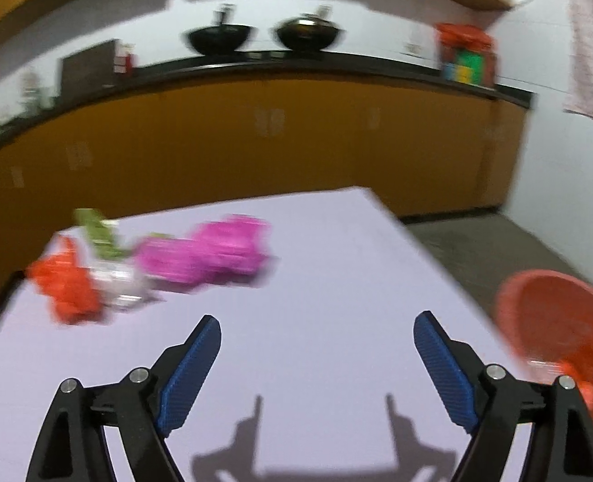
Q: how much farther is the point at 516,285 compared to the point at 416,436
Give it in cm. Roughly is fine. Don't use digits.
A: Twelve centimetres.
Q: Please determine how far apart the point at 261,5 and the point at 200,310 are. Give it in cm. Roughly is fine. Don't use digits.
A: One hundred fifty-five centimetres.
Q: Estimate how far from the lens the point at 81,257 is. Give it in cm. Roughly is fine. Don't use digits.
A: Thirty-two centimetres.
